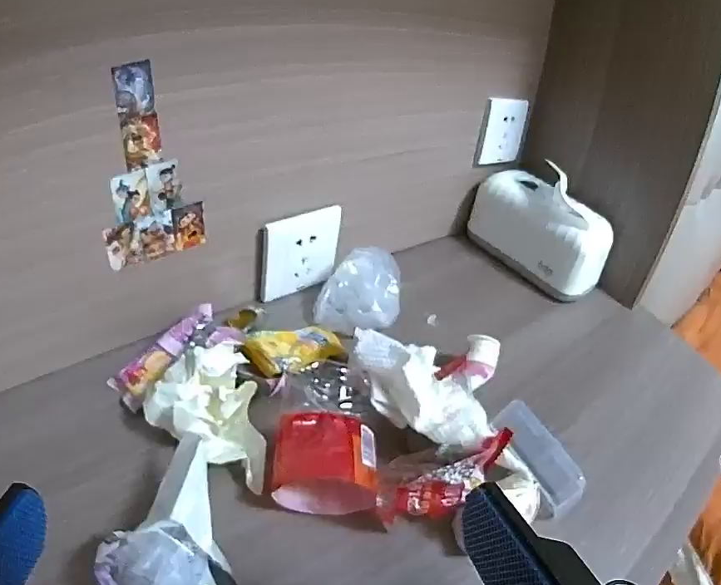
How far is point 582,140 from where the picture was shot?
0.59m

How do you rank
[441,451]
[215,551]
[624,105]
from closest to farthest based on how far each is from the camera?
[215,551], [441,451], [624,105]

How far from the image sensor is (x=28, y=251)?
0.995 ft

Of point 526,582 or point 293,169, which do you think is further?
point 293,169

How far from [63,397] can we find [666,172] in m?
0.67

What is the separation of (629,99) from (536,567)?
0.60 meters

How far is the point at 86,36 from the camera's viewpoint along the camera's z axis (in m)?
0.26

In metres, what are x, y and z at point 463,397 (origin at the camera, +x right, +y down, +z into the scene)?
(0.076, 0.074, 0.361)

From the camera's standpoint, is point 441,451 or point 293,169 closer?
point 441,451

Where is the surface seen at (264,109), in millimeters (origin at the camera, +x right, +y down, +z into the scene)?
(-69, -145, 378)

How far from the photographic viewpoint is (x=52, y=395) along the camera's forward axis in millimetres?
348

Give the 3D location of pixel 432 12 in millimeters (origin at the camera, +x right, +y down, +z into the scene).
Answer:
(80, -263, 431)

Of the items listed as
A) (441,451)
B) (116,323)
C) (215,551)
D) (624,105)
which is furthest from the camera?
(624,105)

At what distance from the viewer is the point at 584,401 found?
454 mm

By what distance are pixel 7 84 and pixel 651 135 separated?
2.056ft

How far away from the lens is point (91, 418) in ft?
1.12

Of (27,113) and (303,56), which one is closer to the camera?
(27,113)

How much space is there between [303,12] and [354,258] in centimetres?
22.6

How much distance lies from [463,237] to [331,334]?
0.28 metres

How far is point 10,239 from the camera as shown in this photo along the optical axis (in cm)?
28.9

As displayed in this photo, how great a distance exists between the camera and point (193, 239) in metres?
0.40

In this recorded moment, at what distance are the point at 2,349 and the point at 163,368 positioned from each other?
5.22 inches

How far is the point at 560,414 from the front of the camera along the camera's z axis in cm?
43.5
